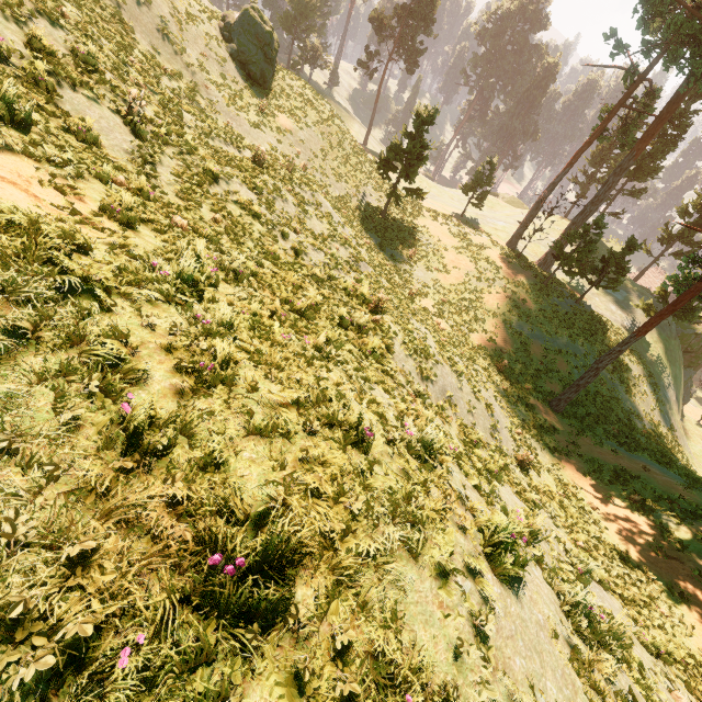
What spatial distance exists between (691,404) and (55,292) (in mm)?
71920

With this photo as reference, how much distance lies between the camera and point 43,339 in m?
2.42

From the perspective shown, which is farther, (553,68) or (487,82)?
(487,82)

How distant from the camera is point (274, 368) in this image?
3750 mm

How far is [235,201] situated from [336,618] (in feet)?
38.6

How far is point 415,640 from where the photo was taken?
2.36 meters

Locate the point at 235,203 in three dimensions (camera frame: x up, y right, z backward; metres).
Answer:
(4.73, -3.71, -11.25)

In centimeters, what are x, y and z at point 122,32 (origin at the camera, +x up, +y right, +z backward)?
(1329, -954, -1464)

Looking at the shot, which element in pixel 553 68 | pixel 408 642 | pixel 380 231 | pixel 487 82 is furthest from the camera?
pixel 487 82

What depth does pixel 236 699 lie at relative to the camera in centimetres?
162

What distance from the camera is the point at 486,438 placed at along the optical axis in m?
13.3

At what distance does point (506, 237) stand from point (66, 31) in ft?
126

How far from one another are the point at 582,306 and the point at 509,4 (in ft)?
237

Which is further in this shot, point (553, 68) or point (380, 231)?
point (553, 68)

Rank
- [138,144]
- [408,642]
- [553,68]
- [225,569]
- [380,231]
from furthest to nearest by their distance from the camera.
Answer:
[553,68] > [380,231] > [138,144] > [408,642] > [225,569]

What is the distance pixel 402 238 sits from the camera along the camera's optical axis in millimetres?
29750

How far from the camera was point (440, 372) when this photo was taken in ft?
41.5

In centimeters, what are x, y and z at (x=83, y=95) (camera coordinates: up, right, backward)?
(599, -627, -824)

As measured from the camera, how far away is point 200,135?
43.7 feet

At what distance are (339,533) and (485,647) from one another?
4.52 feet

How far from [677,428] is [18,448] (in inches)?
1656

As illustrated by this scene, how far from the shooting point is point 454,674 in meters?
2.36

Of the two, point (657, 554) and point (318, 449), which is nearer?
point (318, 449)
